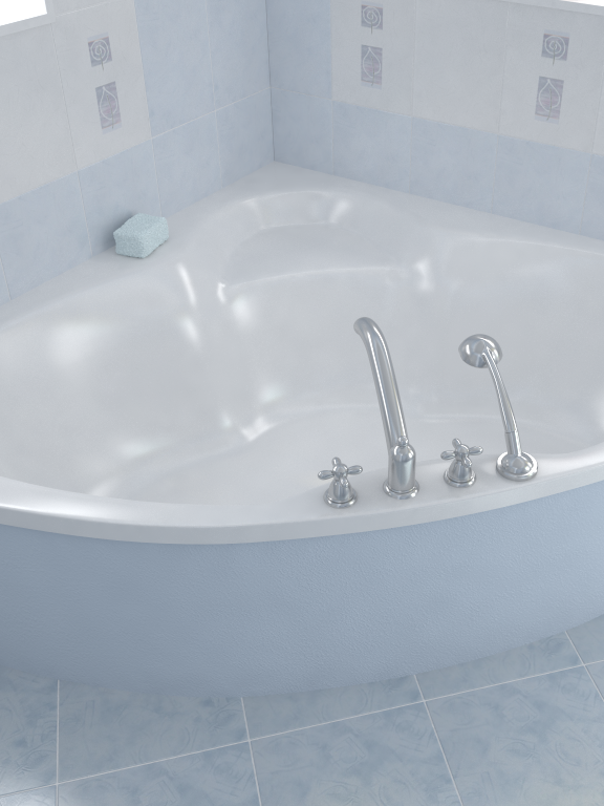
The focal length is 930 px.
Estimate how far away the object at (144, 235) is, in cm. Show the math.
Endpoints: (113, 235), (168, 235)
True size ≈ 13.7 cm
Size in the image = 168 − 113 = 55 px
Distance from the camera = focal length × true size / size in the image = 930 × 13.7 / 55 = 231.7 cm
